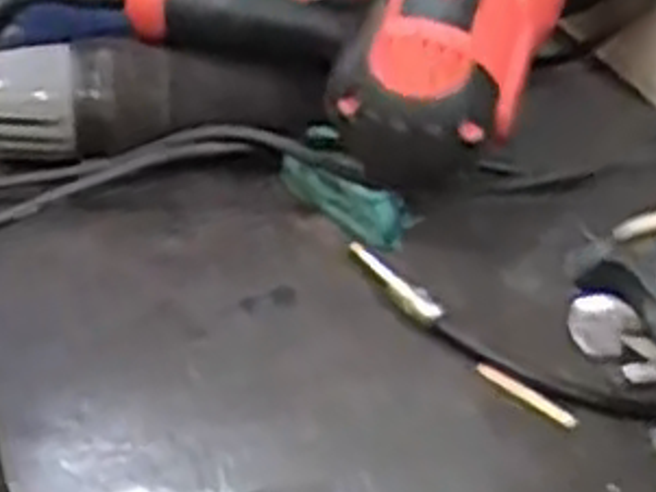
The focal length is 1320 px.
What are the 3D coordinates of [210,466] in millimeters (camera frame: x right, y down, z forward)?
(-43, 80, 478)

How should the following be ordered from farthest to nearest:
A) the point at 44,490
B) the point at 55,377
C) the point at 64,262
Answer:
the point at 64,262 → the point at 55,377 → the point at 44,490

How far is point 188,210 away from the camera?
0.60m

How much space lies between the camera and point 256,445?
1.602 feet

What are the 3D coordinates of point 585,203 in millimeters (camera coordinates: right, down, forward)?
(117, -20, 612)

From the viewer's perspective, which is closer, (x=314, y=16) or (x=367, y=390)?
(x=367, y=390)

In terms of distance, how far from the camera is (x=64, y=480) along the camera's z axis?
46.8 cm

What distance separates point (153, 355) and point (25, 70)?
174 millimetres

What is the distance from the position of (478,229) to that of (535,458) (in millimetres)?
136

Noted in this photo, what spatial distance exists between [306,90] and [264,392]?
167 mm

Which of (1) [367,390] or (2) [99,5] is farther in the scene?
(2) [99,5]

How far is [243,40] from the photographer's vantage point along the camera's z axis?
59.3cm

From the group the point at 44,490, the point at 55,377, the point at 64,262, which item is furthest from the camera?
the point at 64,262

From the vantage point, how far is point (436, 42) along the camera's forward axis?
0.56 metres

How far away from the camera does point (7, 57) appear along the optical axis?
0.62 m

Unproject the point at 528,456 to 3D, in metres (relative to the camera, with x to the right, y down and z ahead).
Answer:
(0.074, 0.077, 0.493)

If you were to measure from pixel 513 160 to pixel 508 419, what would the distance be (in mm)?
210

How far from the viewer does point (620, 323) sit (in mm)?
470

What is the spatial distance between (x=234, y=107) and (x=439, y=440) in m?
0.20

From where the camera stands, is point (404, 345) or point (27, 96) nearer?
point (404, 345)

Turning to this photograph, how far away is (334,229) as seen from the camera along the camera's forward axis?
580 mm

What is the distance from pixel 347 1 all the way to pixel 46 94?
0.472 ft

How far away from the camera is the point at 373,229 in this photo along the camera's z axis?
22.83 inches
